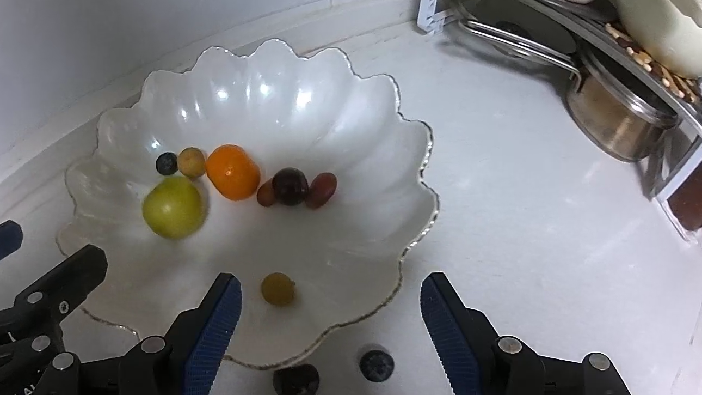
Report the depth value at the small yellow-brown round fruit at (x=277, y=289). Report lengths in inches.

8.6 in

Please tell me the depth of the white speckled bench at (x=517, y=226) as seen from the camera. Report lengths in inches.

10.3 in

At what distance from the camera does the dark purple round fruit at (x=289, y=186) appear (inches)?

9.7 in

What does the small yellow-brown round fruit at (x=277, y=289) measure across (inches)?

1.0 in

